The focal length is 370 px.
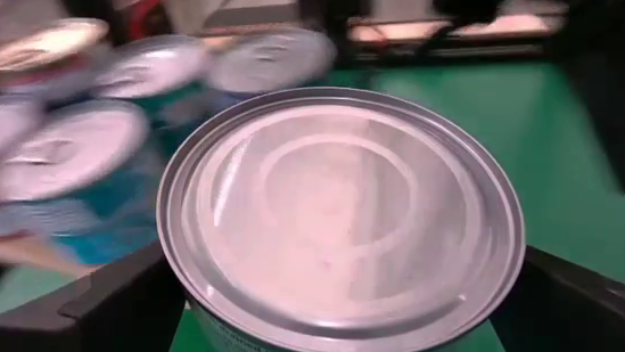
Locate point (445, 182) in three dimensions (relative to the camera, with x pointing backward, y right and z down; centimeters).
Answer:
(-9.4, 3.3, 0.2)

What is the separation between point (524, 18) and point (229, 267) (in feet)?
2.455

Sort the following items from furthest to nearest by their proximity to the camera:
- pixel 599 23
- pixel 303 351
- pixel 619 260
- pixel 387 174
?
pixel 619 260
pixel 599 23
pixel 387 174
pixel 303 351

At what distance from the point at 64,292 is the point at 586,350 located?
97 millimetres

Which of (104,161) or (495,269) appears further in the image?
(104,161)

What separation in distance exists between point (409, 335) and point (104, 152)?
0.620ft

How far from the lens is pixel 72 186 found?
0.177m

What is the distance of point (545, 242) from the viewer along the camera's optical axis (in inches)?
14.24

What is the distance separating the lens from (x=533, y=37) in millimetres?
608

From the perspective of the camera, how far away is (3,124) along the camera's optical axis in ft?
0.771

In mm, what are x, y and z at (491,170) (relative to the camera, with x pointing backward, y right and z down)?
(-96, 46, -1)

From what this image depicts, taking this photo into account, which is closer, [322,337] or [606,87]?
[322,337]

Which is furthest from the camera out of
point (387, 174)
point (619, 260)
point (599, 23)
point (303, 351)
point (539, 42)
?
point (539, 42)

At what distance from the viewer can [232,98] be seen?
23.8 cm

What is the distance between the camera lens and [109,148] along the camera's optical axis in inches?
7.86

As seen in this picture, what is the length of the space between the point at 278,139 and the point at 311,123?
0.46 inches

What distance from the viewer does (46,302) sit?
6.1cm

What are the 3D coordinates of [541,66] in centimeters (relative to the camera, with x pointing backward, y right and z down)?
(-57.7, 35.1, -16.8)

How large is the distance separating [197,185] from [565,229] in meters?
0.395

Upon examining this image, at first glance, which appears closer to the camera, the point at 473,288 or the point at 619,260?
the point at 473,288

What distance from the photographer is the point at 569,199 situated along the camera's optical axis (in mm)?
394

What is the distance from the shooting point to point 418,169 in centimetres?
9.7

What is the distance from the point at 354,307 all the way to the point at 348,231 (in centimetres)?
1.8
